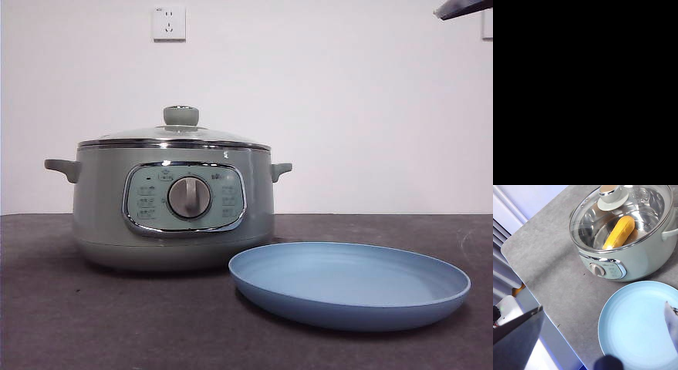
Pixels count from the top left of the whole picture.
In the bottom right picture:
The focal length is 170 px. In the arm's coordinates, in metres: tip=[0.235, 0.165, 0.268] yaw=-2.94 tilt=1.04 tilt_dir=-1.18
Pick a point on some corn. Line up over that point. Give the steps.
Corn: pixel (619, 232)
Going straight down, the gripper lands at: (645, 368)
Gap right in the picture ≈ -0.016 m
Gap up in the picture ≈ 0.286 m
Picture right, in the arm's axes = (cos(yaw), sin(yaw)) = (cos(-2.94), sin(-2.94)) = (-0.980, -0.200)
Picture up, in the arm's axes = (-sin(yaw), cos(yaw)) = (0.200, -0.980)
Move = gap right * picture right + gap up * picture up = -0.016 * (-0.980, -0.200) + 0.286 * (0.200, -0.980) = (0.073, -0.277) m
New position = tip + move = (0.235, 0.165) + (0.073, -0.277) = (0.308, -0.112) m
Distance to move = sqrt(0.073^2 + (-0.277)^2) = 0.286 m
Already lined up (within 0.02 m)? 0.286 >= 0.02, so no
